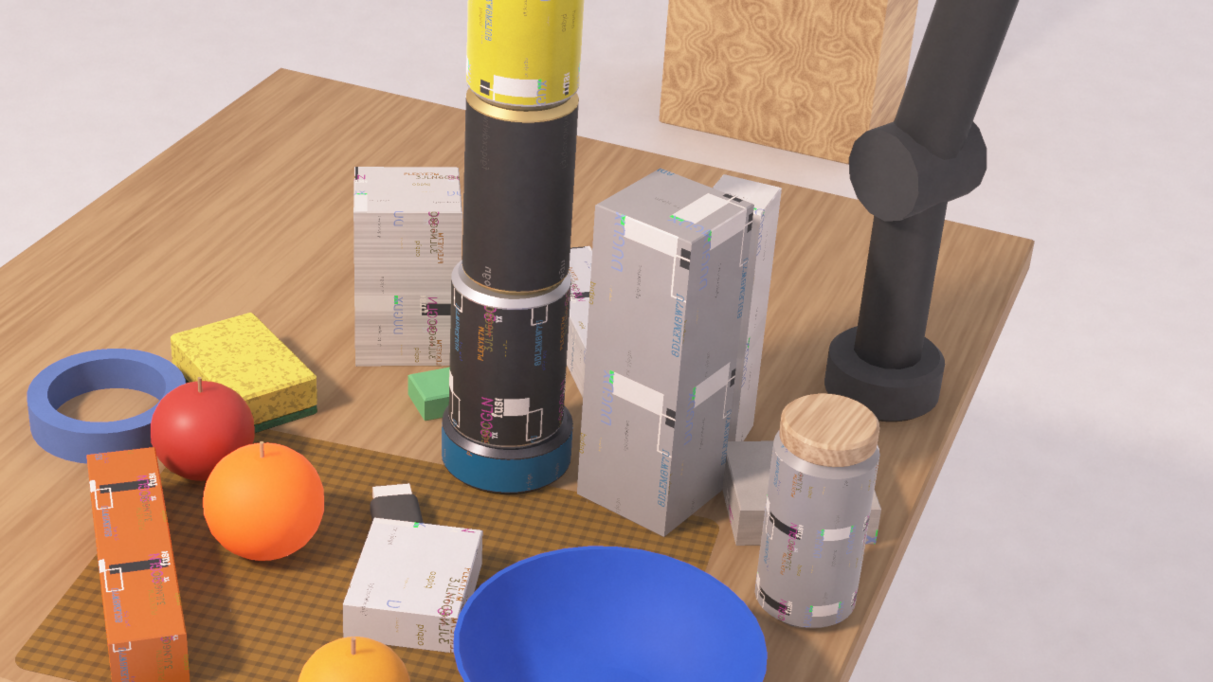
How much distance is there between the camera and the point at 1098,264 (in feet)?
9.26

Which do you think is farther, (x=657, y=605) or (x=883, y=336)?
(x=883, y=336)

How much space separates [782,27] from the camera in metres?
2.98

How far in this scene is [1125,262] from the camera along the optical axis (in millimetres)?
2833

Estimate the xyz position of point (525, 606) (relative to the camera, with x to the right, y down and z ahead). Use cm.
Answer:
(-4.6, 15.1, 109.8)

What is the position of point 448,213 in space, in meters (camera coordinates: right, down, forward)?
(-0.106, -0.086, 1.299)

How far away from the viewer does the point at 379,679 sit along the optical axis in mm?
1010

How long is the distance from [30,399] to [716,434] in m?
0.45

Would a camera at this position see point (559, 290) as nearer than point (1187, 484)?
Yes

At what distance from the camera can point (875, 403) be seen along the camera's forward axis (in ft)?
4.35

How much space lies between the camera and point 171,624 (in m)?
1.05

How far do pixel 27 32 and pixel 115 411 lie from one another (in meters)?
2.19

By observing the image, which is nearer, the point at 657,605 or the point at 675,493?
the point at 657,605

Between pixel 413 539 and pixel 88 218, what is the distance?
51.4 centimetres

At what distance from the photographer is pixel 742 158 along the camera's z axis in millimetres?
3051

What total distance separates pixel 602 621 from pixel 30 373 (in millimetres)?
468

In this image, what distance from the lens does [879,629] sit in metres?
2.09
